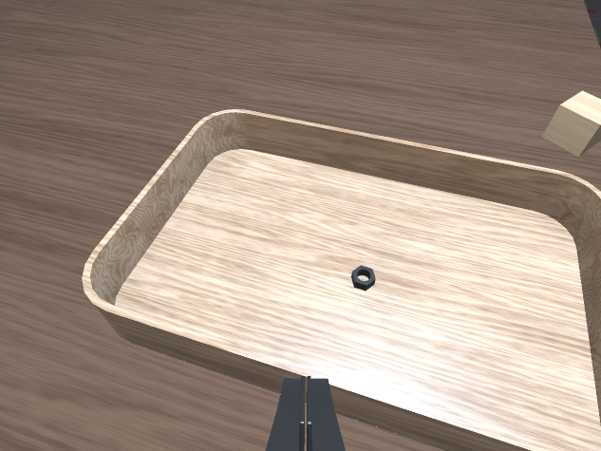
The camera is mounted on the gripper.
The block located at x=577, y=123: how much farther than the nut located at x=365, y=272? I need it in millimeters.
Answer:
approximately 65 millimeters
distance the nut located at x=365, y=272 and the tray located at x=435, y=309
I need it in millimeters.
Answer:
approximately 46 millimeters
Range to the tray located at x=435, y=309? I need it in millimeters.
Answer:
approximately 236 millimeters
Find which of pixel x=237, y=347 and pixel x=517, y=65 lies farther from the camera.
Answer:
pixel x=517, y=65
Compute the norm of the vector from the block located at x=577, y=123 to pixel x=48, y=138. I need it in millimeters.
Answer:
approximately 433 millimeters
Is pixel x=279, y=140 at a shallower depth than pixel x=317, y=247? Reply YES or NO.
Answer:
NO
